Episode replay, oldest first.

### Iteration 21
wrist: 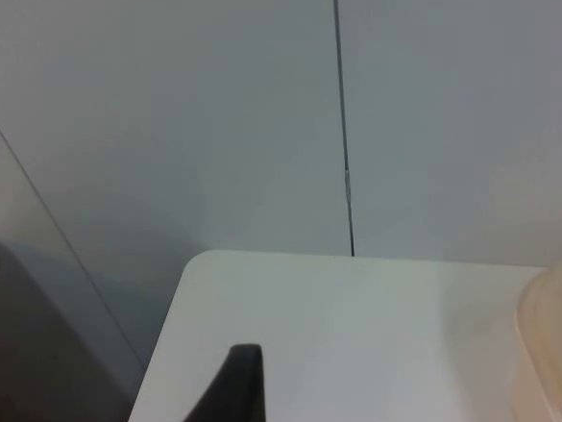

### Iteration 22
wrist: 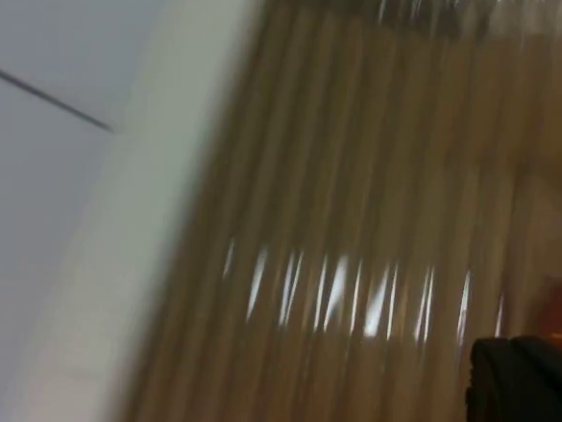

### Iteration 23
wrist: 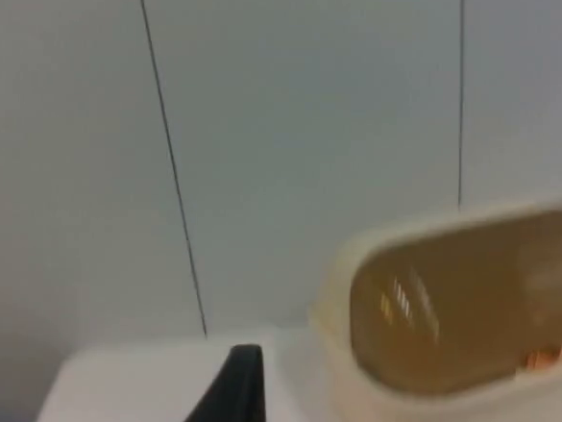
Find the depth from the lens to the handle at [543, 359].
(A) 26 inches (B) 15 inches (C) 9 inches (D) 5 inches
A
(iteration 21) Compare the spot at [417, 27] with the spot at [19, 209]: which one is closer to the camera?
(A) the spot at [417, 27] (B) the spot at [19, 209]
A
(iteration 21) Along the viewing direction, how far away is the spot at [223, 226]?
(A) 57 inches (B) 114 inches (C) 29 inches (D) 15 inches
C
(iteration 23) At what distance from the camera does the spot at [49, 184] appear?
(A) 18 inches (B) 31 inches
B
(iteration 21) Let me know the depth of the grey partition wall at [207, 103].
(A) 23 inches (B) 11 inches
A
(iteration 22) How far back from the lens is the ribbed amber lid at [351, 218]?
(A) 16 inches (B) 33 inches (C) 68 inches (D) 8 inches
A
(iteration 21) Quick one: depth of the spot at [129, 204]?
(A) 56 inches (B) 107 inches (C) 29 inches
C
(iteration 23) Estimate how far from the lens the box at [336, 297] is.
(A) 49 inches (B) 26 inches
B
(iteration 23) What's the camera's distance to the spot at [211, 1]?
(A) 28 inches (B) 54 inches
A
